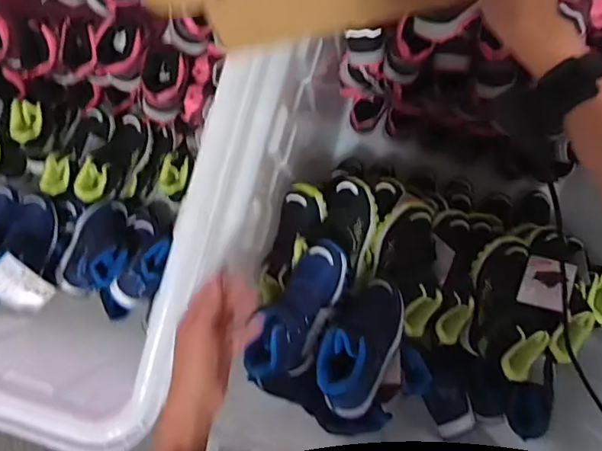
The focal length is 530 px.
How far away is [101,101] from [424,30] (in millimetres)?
704

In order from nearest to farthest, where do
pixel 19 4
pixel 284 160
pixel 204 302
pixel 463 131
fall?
pixel 204 302
pixel 284 160
pixel 19 4
pixel 463 131

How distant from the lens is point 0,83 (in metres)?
1.12

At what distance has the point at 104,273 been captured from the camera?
105.6 cm

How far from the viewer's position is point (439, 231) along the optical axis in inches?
35.85

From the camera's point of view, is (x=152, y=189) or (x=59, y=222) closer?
(x=59, y=222)

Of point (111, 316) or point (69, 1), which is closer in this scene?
point (69, 1)

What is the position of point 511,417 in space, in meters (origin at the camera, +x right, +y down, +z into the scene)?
(0.387, 0.352, 0.959)

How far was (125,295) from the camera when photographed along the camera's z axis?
1071 millimetres

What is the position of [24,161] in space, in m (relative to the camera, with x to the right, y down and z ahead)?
(-0.611, -0.143, 1.180)

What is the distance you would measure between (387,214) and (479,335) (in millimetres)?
258

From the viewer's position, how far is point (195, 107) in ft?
3.25

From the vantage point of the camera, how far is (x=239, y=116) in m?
0.72

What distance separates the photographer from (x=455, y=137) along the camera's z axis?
125.9 cm

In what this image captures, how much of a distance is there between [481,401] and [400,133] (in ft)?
2.15

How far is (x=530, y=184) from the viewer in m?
1.23

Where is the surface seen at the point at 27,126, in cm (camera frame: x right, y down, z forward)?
(-57.5, -20.8, 112.3)

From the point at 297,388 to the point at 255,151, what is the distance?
0.38 m

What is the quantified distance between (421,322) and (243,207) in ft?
1.16

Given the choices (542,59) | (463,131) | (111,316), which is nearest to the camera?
(542,59)

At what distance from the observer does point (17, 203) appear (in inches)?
43.08

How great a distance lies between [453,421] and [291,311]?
1.413ft

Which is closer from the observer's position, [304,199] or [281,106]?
[281,106]
